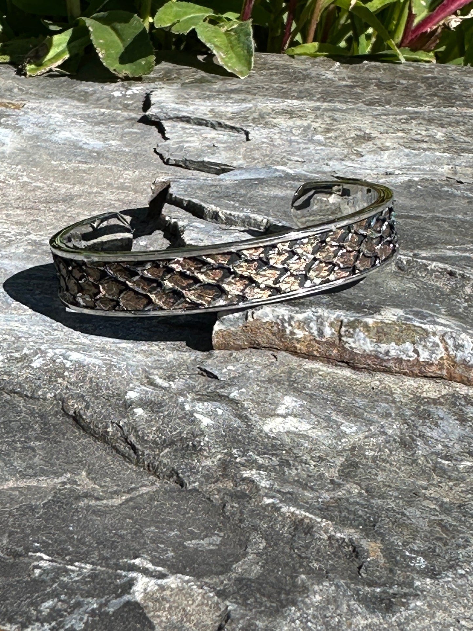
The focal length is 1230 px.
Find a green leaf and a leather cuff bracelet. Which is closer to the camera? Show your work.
Green leaf: at (121, 43), depth ≈ 33.5 cm
Leather cuff bracelet: at (234, 266), depth ≈ 22.6 cm
Compare the depths: 22.6 < 33.5
Closer to the camera: leather cuff bracelet
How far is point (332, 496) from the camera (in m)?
0.189
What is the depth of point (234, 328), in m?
0.220
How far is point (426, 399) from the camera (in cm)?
20.9
